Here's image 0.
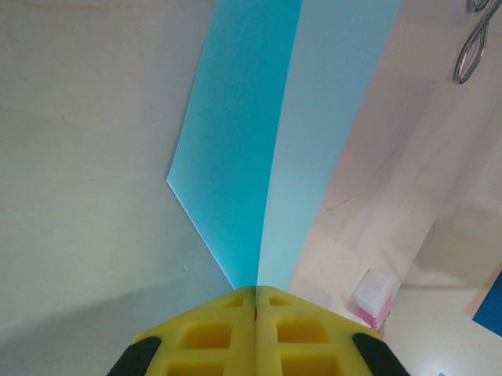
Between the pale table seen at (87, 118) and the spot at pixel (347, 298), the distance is 305 mm.
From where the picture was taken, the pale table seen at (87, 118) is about 66 mm away.
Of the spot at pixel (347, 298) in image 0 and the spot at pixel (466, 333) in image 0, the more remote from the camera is the spot at pixel (466, 333) in image 0.
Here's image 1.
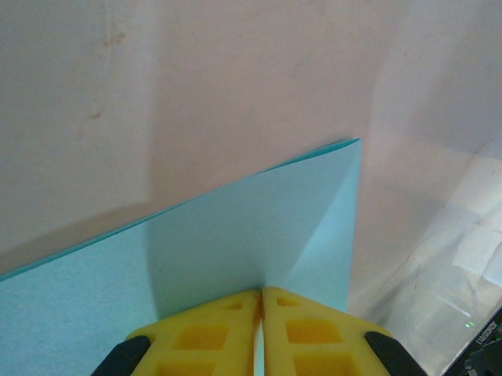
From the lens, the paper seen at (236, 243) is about 80 mm away.
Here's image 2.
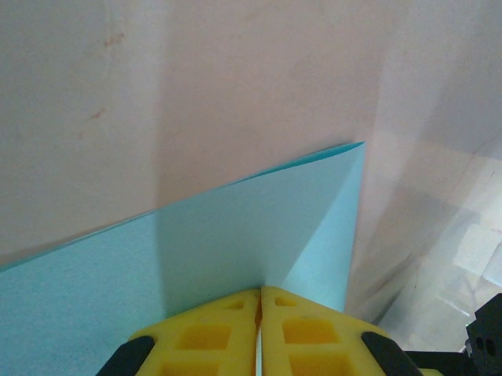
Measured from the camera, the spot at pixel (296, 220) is 90 mm away.
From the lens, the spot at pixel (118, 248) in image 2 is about 61 mm away.
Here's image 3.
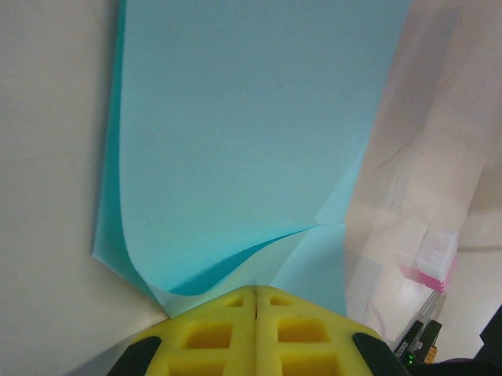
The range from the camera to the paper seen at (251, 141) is 76 mm.
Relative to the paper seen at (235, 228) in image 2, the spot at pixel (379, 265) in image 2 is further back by 57 mm.
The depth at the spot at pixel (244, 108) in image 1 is 66 mm.
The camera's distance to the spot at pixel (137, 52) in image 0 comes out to 68 mm.
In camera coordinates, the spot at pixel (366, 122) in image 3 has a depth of 117 mm.
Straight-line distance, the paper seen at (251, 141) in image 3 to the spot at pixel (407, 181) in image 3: 146 mm.
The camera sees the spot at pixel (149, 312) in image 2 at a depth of 71 mm.
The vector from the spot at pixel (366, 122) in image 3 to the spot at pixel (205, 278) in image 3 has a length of 84 mm.
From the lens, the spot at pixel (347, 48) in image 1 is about 77 mm away.
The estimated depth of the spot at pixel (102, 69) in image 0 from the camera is 64 mm.
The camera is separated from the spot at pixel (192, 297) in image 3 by 76 mm.
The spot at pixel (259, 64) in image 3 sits 71 mm from the camera.
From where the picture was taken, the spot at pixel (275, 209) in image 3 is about 91 mm away.
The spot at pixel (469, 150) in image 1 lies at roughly 146 mm from the camera.
